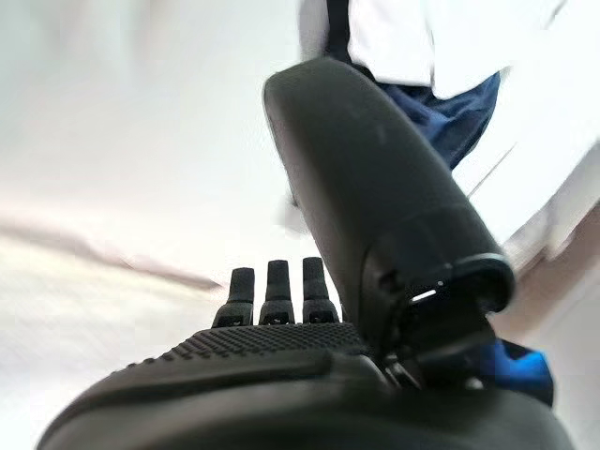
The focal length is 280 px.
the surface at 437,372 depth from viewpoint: 2.0 inches
